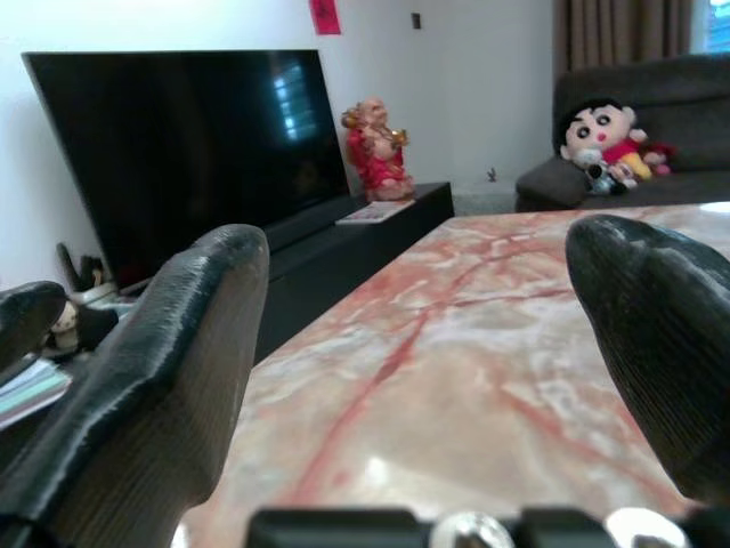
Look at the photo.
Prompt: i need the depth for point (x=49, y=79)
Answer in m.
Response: 1.062 m

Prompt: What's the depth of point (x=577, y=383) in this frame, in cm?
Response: 35.0 cm

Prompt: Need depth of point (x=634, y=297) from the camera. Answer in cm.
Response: 7.6 cm

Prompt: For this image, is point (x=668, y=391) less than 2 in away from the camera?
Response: No

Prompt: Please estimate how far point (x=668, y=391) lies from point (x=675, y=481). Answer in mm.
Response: 16 mm

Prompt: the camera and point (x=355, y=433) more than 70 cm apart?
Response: No

